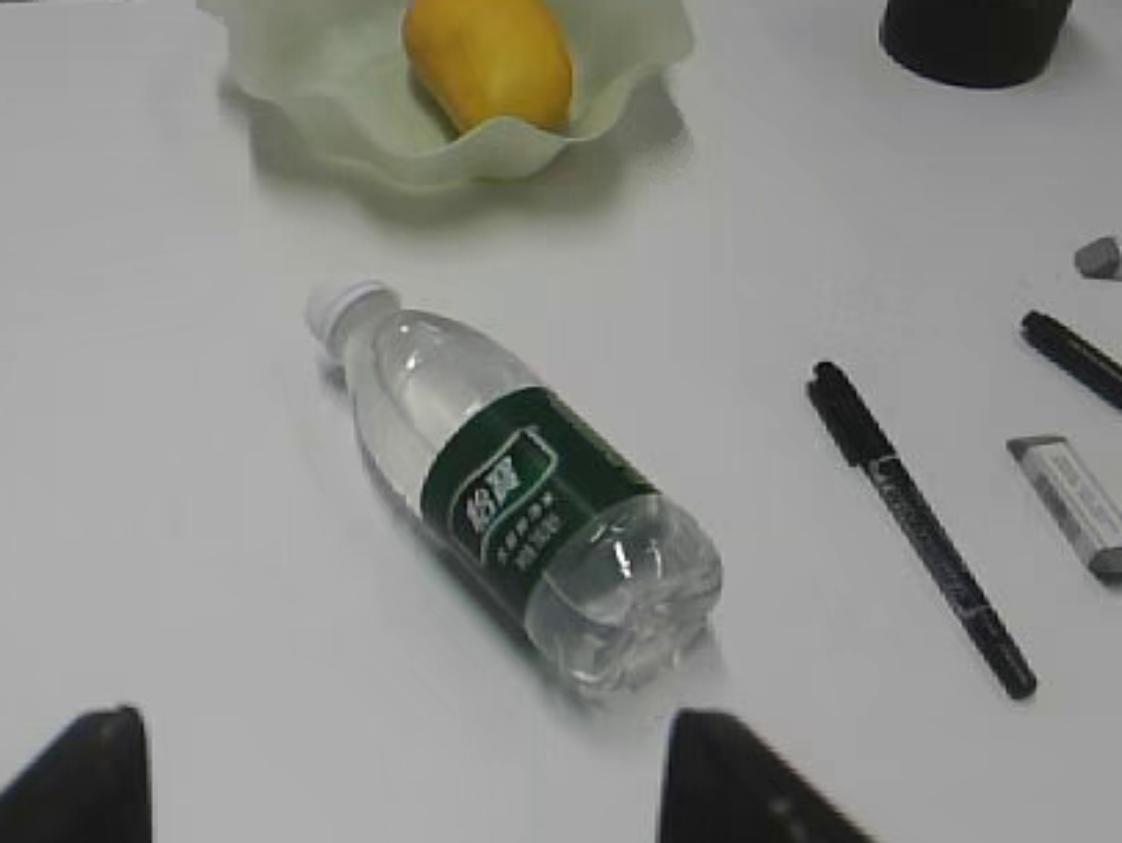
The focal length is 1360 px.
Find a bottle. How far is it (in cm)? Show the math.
Location: (570, 537)
Edge pixels: (436, 535), (563, 408)
Size in the image = √((563 − 436)² + (535 − 408)²) = 180 px
Real size ≈ 5.5 cm
Distance = focal length × real size ÷ size in the image = 1360 × 5.5 ÷ 180 = 41.6 cm
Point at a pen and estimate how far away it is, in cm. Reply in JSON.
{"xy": [833, 396], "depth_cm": 48.3}
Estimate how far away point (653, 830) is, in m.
0.38
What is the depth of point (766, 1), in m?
0.69
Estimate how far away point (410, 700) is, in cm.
40.6
